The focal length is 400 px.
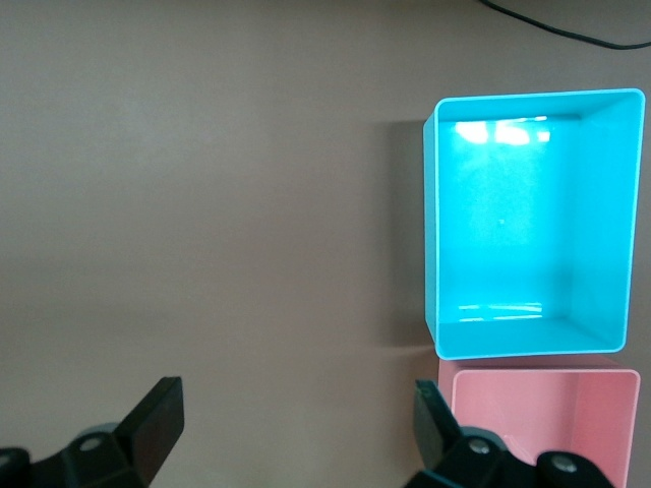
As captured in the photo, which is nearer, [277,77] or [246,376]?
[277,77]

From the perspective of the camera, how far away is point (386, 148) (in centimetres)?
55.0

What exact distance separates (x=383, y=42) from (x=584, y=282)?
0.434 metres

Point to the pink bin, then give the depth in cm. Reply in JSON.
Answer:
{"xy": [539, 417], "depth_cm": 61.4}

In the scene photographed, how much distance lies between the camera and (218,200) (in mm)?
564

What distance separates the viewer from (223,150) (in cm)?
55.2

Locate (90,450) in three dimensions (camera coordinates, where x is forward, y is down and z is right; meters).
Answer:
(0.102, 0.054, -0.062)

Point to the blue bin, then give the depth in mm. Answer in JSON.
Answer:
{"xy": [529, 223], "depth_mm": 565}

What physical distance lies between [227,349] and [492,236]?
0.431m

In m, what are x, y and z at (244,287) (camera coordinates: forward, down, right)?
(0.585, 0.062, -0.124)

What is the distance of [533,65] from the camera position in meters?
0.529

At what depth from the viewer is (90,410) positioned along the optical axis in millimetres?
622

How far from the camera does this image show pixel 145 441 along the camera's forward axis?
119mm

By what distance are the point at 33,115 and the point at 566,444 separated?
3.087 ft

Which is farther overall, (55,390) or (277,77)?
(55,390)

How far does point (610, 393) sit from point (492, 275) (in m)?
0.226

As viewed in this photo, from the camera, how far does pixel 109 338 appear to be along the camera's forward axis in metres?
0.601

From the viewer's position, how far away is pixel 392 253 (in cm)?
57.4

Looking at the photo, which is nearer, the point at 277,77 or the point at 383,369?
the point at 277,77
